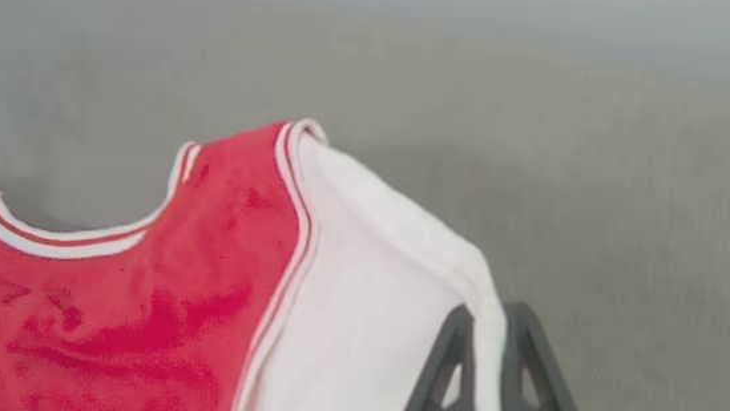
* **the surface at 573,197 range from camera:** 29.3 centimetres
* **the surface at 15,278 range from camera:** 29.3 centimetres
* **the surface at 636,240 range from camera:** 27.3 centimetres
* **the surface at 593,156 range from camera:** 30.2 centimetres
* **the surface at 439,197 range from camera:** 31.2 centimetres
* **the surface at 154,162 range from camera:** 37.1 centimetres
